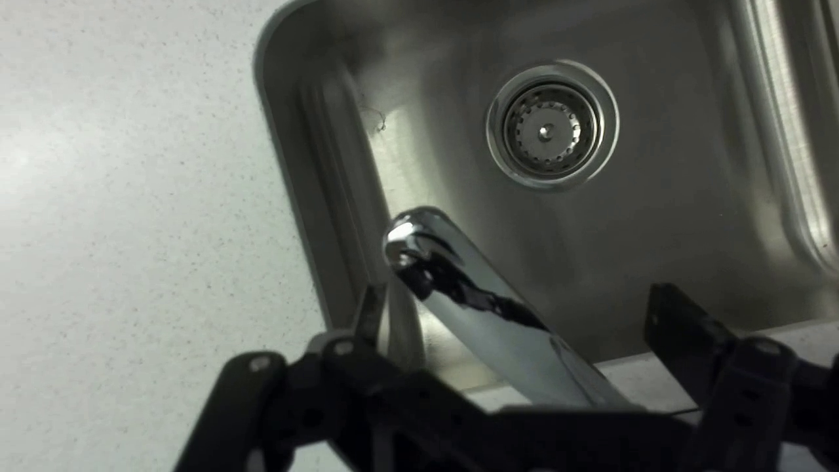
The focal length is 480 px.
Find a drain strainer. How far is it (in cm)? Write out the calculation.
Location: (552, 118)
Edge pixels: (488, 138), (616, 114)
Span in pixels = √((616 − 488)² + (138 − 114)²) = 130 px
True span ≈ 11.5 cm
Depth = focal length × true span / span in pixels = 480 × 11.5 / 130 = 42.5 cm
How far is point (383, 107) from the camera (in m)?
0.448
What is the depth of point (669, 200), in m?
0.421
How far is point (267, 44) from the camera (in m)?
0.311
